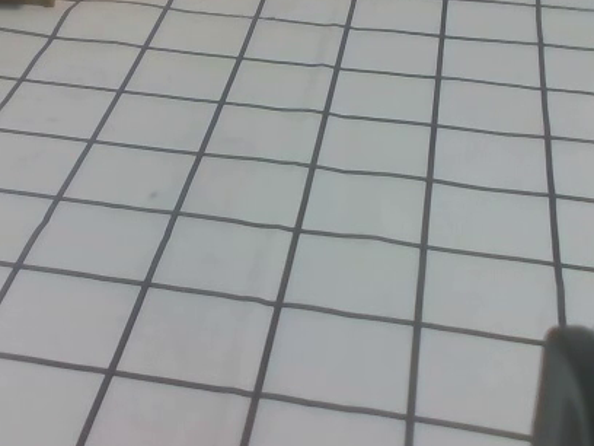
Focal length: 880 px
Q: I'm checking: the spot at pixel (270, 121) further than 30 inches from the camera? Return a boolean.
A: False
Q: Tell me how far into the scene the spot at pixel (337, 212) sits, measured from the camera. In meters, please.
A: 0.344 meters
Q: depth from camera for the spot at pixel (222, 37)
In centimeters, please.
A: 44.4 centimeters
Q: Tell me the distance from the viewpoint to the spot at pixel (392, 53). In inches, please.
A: 17.1 inches
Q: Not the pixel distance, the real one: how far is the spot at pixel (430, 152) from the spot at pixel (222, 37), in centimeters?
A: 13.4 centimeters
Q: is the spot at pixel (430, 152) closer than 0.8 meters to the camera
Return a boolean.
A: True
